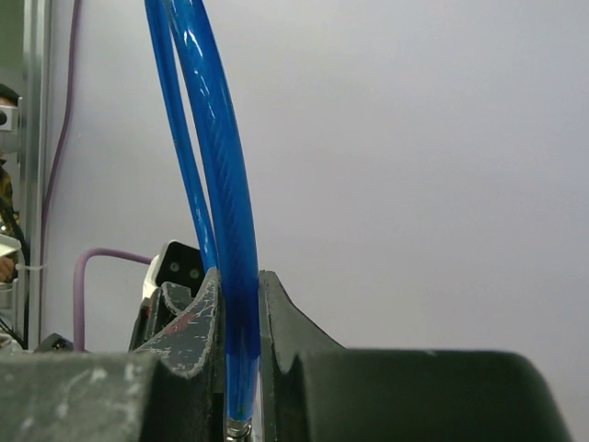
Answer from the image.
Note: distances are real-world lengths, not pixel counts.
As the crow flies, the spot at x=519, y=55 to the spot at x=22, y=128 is 71.7 cm.
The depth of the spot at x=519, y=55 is 57.9 cm.
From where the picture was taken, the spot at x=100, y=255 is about 60.1 cm away.
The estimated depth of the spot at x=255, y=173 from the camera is 59.6 cm.
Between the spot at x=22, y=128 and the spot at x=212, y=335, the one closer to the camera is the spot at x=212, y=335.
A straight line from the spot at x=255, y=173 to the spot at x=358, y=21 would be 25.8 cm long.
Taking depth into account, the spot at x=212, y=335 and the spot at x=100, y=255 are 59.1 cm apart.
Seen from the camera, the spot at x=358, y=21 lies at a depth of 56.7 cm.
